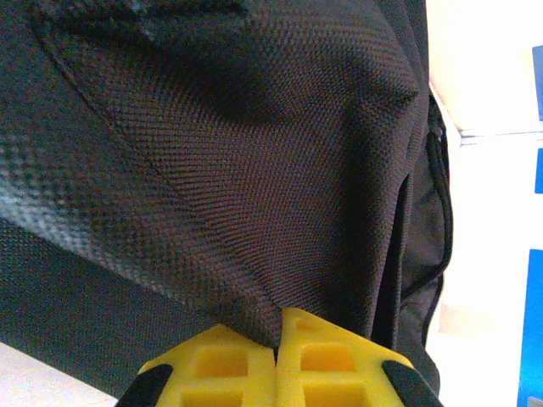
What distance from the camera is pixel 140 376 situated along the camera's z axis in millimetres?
60

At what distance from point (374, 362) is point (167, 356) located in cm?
4.1

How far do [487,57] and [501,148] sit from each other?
0.941 ft

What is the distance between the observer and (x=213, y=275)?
0.064 meters

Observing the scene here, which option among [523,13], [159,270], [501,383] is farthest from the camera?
[501,383]

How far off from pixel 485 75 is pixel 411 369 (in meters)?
0.644

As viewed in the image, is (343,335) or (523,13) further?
(523,13)

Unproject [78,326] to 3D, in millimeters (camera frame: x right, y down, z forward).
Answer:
(-64, 41, 109)

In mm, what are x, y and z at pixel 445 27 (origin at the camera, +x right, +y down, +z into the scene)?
(247, -251, 472)

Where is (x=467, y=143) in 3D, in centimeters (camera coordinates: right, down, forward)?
(44.8, -13.6, 75.7)

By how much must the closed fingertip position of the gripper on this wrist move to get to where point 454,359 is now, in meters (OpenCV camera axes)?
(0.377, 0.289, 0.592)

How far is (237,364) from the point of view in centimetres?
7.2

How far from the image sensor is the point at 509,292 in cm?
65.5

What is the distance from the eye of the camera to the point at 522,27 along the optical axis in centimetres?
44.5

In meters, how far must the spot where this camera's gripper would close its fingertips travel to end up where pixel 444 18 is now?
0.521

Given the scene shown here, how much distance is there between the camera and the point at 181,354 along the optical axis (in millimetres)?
67

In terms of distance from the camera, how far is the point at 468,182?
74.5cm

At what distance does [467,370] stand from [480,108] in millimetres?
528

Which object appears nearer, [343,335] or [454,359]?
[343,335]

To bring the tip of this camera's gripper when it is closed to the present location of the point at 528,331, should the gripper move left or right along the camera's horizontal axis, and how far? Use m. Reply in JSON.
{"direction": "right", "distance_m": 0.482}

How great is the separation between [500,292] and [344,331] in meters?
0.751

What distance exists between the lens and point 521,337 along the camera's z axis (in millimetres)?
627

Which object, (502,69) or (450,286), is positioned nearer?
(502,69)

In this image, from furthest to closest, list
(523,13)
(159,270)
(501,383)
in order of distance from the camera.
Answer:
(501,383) > (523,13) > (159,270)

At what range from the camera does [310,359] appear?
70 millimetres

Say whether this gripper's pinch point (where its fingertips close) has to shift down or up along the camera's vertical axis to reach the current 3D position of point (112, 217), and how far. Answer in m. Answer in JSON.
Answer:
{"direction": "up", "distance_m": 0.033}

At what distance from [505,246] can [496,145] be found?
0.726 feet
